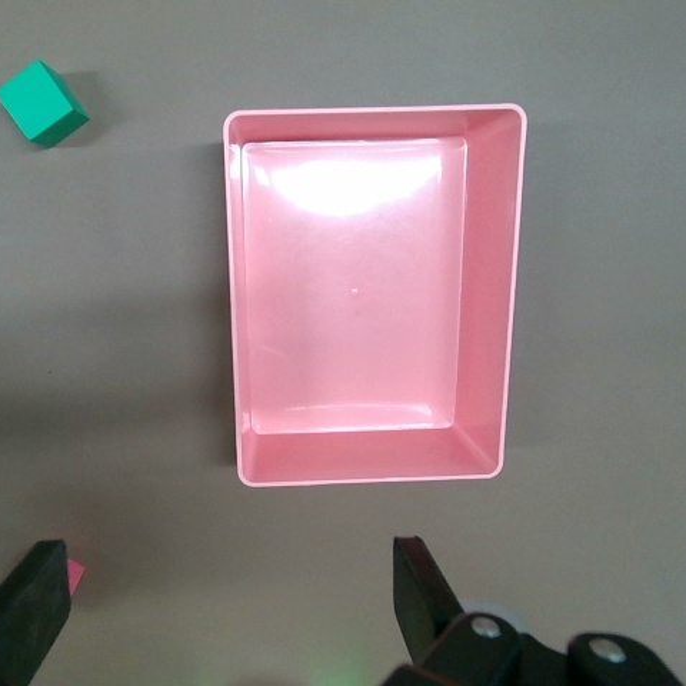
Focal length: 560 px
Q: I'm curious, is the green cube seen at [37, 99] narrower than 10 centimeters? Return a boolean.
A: True
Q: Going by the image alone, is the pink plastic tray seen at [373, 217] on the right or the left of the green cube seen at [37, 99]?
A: Right.
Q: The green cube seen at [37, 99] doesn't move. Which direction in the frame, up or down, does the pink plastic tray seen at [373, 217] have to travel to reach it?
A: Up.
